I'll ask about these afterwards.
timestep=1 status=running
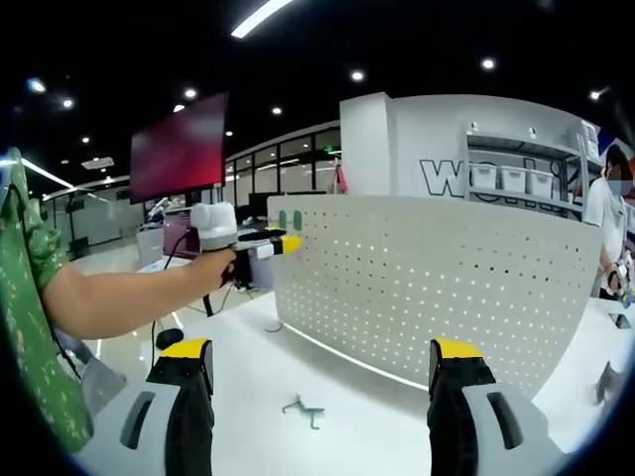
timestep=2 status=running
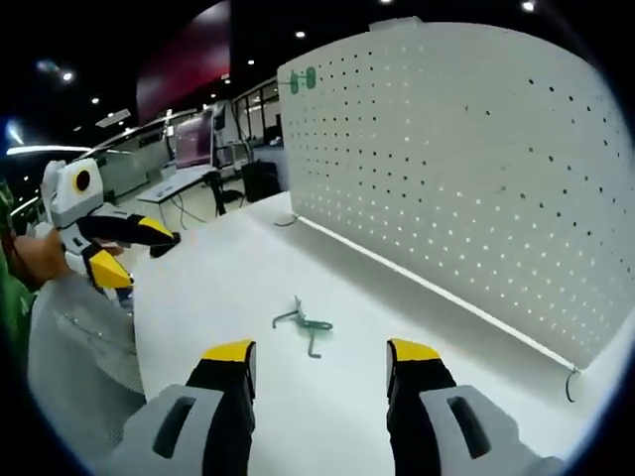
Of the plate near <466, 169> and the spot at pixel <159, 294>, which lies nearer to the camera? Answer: The plate near <466, 169>.
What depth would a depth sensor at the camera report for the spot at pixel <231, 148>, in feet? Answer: About 14.0 feet.
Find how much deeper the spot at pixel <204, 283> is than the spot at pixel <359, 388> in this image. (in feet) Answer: About 0.5 feet.
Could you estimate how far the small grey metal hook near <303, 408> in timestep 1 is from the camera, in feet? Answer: About 1.0 feet.
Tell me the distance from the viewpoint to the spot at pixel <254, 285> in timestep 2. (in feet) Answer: About 1.0 feet.
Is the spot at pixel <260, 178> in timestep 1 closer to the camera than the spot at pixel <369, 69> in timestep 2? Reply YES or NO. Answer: NO.
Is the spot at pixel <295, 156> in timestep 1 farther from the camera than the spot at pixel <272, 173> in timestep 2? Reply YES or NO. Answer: YES.
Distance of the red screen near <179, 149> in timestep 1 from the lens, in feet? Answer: About 1.9 feet.
